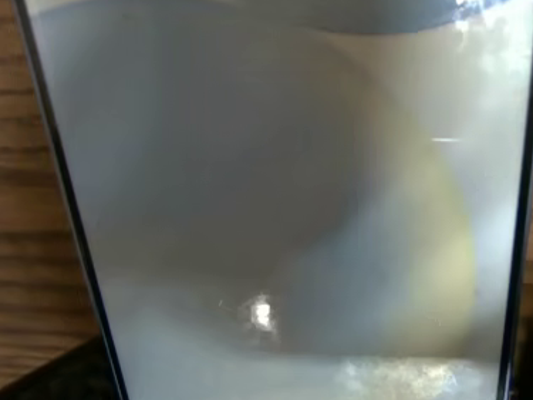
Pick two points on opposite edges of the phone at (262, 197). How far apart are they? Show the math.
True span: about 7.6 cm
Edges: (66, 197), (530, 197)
Apparent span = 530 - 66 = 464 px
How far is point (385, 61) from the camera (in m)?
0.07
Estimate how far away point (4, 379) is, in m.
0.10
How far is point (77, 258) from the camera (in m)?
0.09
